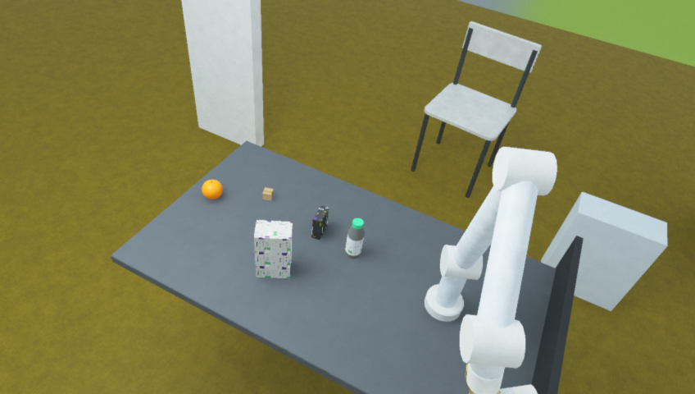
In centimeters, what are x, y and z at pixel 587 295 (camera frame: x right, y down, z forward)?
(120.6, 49.3, 237.9)

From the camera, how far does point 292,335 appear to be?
1.20 m

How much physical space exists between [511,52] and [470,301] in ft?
5.97

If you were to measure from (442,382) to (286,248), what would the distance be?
0.51 metres

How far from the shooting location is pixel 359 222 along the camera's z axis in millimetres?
1326

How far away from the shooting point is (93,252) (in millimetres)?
2313

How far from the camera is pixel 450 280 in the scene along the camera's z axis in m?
1.20

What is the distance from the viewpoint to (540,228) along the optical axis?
275.7 cm

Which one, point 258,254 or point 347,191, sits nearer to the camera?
point 258,254

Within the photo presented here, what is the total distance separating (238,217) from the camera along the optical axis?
1.48m

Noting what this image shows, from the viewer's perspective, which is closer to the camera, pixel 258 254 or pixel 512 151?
pixel 512 151

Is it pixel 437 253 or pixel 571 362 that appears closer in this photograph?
pixel 437 253

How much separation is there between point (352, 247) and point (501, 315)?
2.094ft

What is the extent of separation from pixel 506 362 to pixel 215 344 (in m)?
1.55

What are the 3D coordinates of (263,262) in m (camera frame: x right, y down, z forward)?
(-0.226, 0.176, 1.275)

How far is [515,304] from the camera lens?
2.598ft

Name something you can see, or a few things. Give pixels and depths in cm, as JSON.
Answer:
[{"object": "box", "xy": [273, 249], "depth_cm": 123.8}, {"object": "bottle", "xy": [355, 239], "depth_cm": 134.3}]

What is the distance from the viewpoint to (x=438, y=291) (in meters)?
1.25
